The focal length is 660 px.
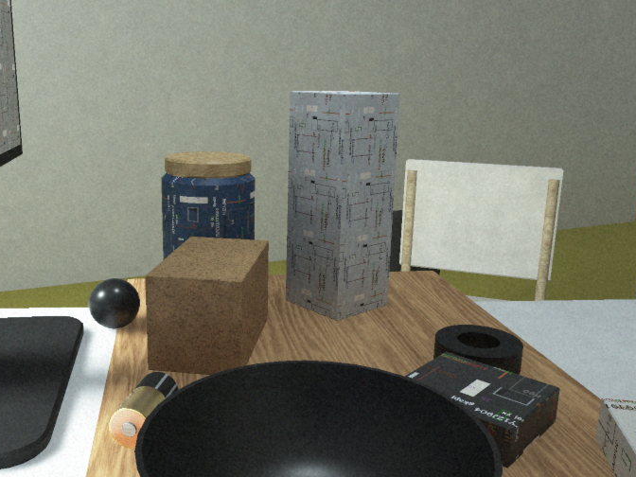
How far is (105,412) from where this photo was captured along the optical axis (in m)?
0.422

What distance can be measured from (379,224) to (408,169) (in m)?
1.348

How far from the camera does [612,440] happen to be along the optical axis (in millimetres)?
388

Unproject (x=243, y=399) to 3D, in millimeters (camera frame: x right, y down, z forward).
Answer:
(-41, 89, 365)

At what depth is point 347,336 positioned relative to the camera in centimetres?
56.4

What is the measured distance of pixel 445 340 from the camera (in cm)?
51.4

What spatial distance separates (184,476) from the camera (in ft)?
1.043

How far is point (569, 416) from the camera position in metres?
0.445

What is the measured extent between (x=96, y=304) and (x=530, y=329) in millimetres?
376

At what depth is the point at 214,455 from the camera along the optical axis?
0.342 metres

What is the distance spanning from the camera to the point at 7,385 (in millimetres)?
432

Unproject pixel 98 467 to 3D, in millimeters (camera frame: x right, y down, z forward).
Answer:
(-122, 127, 364)

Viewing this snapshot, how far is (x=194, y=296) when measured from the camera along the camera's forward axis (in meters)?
0.467

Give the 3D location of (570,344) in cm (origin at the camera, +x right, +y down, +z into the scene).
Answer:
(21.1, 8.8, 57.0)

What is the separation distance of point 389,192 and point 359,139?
67mm
